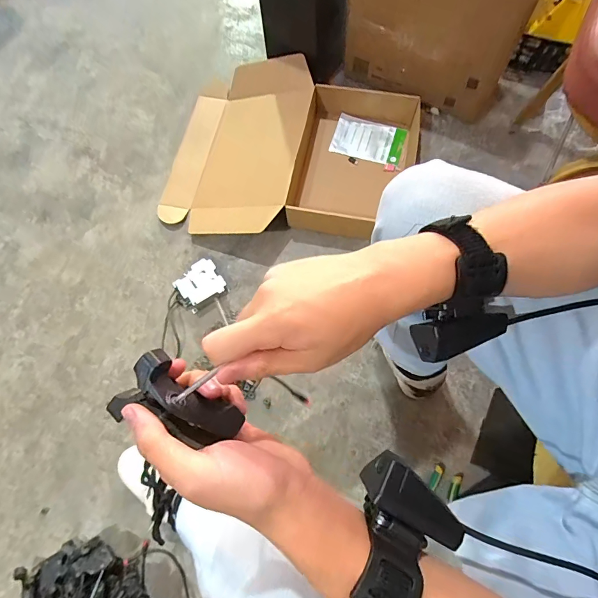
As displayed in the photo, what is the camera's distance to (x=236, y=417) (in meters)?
0.26

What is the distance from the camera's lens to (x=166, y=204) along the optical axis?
37.57 inches

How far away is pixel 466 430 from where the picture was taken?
775 mm

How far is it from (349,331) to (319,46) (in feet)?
3.20

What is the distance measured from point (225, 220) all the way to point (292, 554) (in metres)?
0.75

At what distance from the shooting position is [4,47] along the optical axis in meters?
1.14

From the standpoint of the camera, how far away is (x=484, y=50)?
921 mm

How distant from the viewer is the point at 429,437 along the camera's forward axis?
766 mm

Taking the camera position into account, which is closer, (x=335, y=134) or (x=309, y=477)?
(x=309, y=477)

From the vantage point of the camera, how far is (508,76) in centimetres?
108.9

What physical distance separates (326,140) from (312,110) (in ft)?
0.29

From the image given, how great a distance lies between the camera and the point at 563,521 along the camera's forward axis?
0.37m

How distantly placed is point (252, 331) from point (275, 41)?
1018 millimetres

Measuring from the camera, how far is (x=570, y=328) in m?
0.32

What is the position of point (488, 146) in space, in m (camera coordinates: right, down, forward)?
(0.479, -0.386, 0.965)

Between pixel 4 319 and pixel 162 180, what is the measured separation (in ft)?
1.60

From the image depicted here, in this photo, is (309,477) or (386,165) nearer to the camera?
(309,477)

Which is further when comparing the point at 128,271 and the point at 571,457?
the point at 128,271

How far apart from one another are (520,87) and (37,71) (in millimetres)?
1387

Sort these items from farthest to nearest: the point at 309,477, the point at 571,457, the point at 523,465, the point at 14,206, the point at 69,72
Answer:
the point at 69,72, the point at 14,206, the point at 523,465, the point at 571,457, the point at 309,477

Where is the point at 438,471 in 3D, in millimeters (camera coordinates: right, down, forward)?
(263, 325, 720)

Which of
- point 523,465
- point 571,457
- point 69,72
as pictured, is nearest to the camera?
point 571,457

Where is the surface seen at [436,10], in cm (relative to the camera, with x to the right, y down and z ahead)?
(29.5, -62.1, 82.2)
